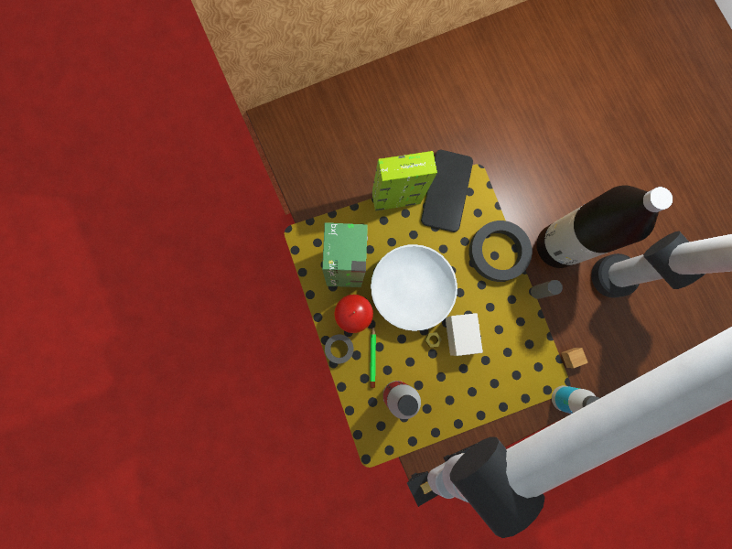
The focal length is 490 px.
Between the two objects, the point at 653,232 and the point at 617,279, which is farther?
the point at 653,232

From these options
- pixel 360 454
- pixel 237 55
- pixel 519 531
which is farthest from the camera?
pixel 360 454

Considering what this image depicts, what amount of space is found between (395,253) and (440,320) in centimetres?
14.7

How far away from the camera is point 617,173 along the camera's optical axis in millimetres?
978

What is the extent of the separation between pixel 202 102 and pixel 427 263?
4.090 feet

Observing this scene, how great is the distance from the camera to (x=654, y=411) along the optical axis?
1.328ft

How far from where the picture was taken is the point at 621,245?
73.3 centimetres

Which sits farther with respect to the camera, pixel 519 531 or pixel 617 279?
pixel 617 279

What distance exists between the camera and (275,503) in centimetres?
157.1

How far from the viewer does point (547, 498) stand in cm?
161.1

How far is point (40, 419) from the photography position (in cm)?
157.5

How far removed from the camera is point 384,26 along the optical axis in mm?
895

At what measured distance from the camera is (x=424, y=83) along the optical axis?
3.239 feet

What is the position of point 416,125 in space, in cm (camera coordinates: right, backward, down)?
(10.1, -97.3, -29.6)

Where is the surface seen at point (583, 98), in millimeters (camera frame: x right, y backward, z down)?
(444, -998, -360)

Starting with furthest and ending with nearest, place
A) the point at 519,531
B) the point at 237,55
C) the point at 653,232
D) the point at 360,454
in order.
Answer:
1. the point at 653,232
2. the point at 360,454
3. the point at 237,55
4. the point at 519,531

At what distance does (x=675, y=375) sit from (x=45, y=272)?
1.824 metres

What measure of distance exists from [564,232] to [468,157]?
24.5 cm

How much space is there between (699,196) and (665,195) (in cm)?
43.5

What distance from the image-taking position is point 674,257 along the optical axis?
721 millimetres

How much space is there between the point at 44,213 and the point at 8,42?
0.657 m

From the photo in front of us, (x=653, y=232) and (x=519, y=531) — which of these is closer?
(x=519, y=531)

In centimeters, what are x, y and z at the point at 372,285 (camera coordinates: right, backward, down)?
(1.2, -88.3, 2.1)
